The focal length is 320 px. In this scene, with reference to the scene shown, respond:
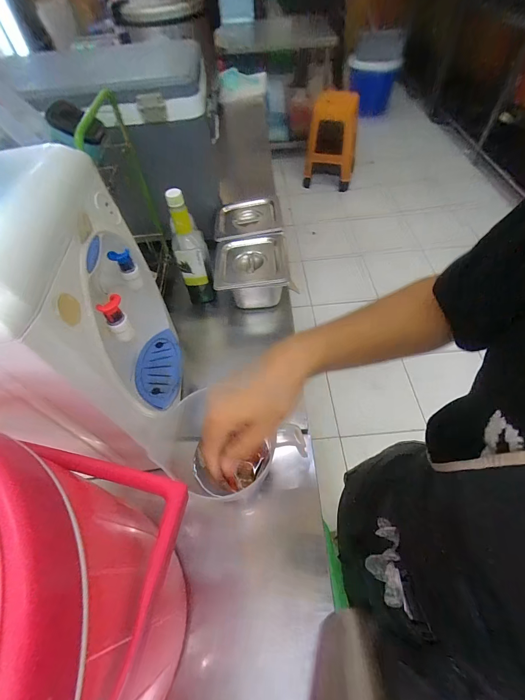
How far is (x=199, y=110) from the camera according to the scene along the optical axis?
71.1cm

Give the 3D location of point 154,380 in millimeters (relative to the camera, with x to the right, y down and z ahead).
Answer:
(-192, 54, 574)

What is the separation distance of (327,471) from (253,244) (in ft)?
3.320

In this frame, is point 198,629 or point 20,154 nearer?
point 20,154

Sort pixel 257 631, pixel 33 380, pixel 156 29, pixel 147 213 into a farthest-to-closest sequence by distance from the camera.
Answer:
pixel 156 29
pixel 147 213
pixel 257 631
pixel 33 380

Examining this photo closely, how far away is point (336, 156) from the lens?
2401 millimetres

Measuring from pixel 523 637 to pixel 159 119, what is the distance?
0.982 meters

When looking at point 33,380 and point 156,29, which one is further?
point 156,29

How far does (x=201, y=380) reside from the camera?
767 millimetres

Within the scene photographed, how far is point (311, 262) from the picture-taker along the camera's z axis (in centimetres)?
200.6

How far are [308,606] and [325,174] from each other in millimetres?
2667

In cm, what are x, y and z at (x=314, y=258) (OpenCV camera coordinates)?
(32.4, -57.4, 202.9)

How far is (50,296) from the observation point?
0.303 meters

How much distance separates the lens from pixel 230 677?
0.446 m

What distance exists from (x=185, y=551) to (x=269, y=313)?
0.514 meters

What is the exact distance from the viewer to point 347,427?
4.702 feet

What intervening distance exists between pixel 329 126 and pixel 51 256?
97.70 inches

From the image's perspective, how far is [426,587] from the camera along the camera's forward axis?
1.307ft

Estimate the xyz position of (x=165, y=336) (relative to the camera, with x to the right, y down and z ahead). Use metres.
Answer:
(-0.188, -0.027, 0.623)

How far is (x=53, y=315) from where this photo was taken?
301mm

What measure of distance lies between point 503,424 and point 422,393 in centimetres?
92.0

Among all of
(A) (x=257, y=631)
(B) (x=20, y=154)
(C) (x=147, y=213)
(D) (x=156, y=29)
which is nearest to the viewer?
(B) (x=20, y=154)

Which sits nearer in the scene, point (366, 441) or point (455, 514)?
point (455, 514)
